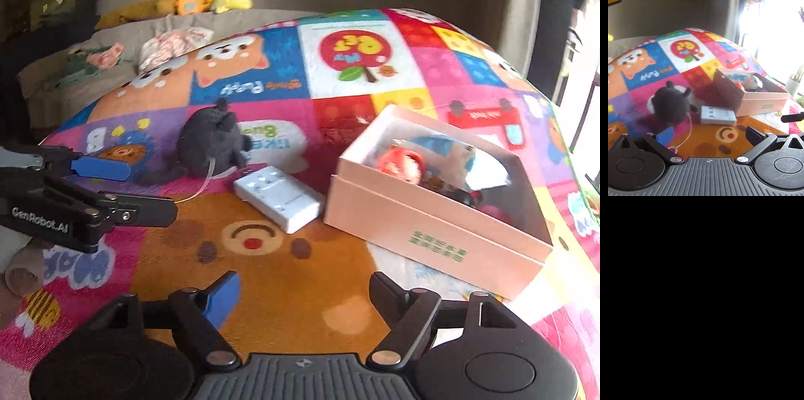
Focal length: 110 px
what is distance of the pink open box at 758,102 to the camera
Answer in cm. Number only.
26.8
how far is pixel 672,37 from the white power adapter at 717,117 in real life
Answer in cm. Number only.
44.6
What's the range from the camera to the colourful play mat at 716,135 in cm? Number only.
21.4
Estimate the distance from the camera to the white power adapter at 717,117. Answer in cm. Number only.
23.6
